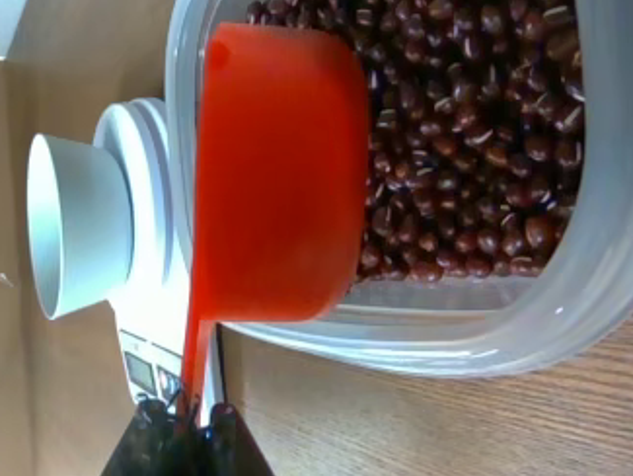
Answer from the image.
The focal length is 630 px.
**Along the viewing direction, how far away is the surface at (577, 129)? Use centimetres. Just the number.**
13.8

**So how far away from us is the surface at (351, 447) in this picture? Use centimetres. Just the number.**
27.4

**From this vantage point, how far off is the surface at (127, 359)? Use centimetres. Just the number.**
47.4

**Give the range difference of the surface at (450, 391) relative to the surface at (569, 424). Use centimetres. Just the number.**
3.6

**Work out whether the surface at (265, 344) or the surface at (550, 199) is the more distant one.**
surface at (265, 344)

